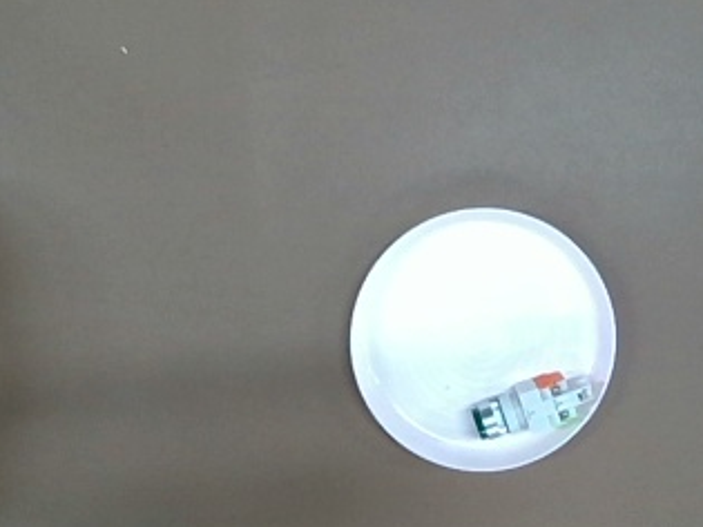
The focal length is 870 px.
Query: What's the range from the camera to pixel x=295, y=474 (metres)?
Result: 0.629 metres
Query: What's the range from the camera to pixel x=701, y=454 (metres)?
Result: 0.600 metres
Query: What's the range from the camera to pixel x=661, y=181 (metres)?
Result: 0.596 metres
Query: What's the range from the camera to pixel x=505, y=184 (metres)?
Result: 0.607 metres
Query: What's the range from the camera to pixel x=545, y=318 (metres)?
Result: 0.601 metres
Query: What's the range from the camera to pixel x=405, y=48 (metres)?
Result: 0.610 metres
